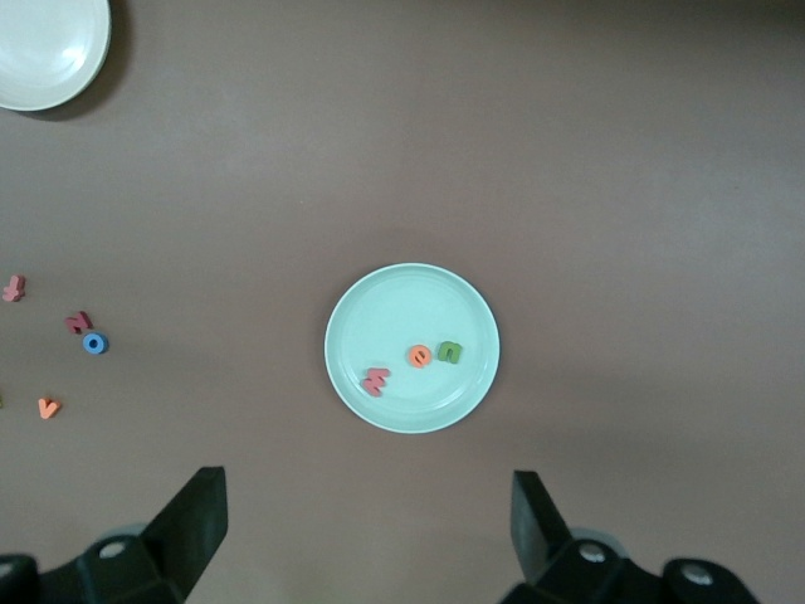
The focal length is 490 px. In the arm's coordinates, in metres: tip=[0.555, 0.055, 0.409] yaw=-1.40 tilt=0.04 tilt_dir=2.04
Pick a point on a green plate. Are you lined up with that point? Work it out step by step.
Green plate: at (403, 308)
Spot straight below the gripper: (405, 311)
Error right in the image ≈ -0.003 m
Error up in the image ≈ 0.002 m
Image right, in the arm's axes = (cos(yaw), sin(yaw)) = (cos(-1.40), sin(-1.40)) = (0.170, -0.985)
Image up, in the arm's axes = (-sin(yaw), cos(yaw)) = (0.985, 0.170)
Move = error right × image right + error up × image up = -0.003 × (0.170, -0.985) + 0.002 × (0.985, 0.170) = (0.001, 0.003) m
Goal = tip + move = (0.555, 0.055) + (0.001, 0.003) = (0.556, 0.058) m
Length of the move = √(0.001² + 0.003²) = 0.003 m
Lined up (within 0.02 m)? 0.003 < 0.02, so yes
